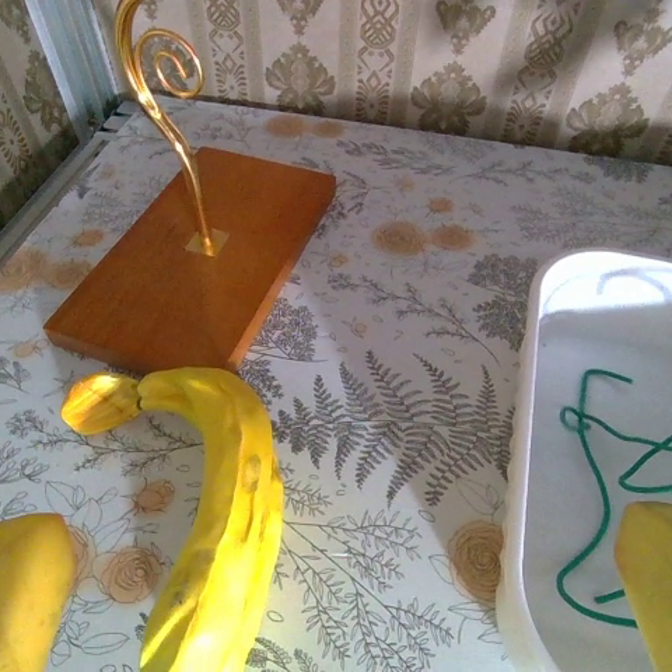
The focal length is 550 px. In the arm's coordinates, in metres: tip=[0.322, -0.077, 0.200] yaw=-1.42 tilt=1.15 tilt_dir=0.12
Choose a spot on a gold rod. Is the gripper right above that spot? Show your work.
Gold rod: at (129, 55)
Where the gripper would land: below the image
Offset right in the image ~ -0.106 m
Offset up in the image ~ 0.267 m
Image right, in the arm's axes = (cos(yaw), sin(yaw)) = (cos(-1.42), sin(-1.42)) = (0.150, -0.989)
Image up, in the arm's axes = (-sin(yaw), cos(yaw)) = (0.989, 0.150)
Move = offset right * image right + offset up * image up = -0.106 * (0.150, -0.989) + 0.267 * (0.989, 0.150) = (0.248, 0.145) m
Target = tip + move = (0.322, -0.077) + (0.248, 0.145) = (0.570, 0.068) m
Distance to move = sqrt(0.248**2 + 0.145**2) = 0.287 m
Lined up (within 0.02 m)? 0.287 >= 0.02, so no
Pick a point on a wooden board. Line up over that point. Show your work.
Wooden board: at (161, 307)
Where the gripper would land: below the image
Offset right in the image ~ -0.102 m
Offset up in the image ~ 0.205 m
Image right, in the arm's axes = (cos(yaw), sin(yaw)) = (cos(-1.42), sin(-1.42)) = (0.150, -0.989)
Image up, in the arm's axes = (-sin(yaw), cos(yaw)) = (0.989, 0.150)
Move = offset right * image right + offset up * image up = -0.102 * (0.150, -0.989) + 0.205 * (0.989, 0.150) = (0.187, 0.132) m
Target = tip + move = (0.322, -0.077) + (0.187, 0.132) = (0.509, 0.055) m
Distance to move = sqrt(0.187**2 + 0.132**2) = 0.229 m
Lined up before moving (within 0.02 m)? 0.229 >= 0.02, so no
